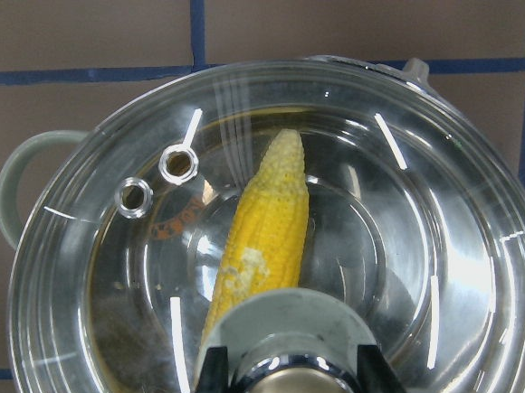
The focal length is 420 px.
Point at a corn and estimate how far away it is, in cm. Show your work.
Position in the image: (263, 250)
Edge pixels: (230, 230), (302, 250)
Span in the image = sqrt((302 - 230)^2 + (250 - 230)^2) = 75 px
Real span ≈ 4.3 cm
Distance from the camera = focal length * real span / span in the image = 420 * 4.3 / 75 = 24.1 cm
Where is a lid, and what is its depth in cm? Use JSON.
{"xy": [424, 235], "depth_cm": 25.3}
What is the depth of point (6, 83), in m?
0.31
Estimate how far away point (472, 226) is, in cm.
20.5
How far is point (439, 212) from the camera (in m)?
0.23
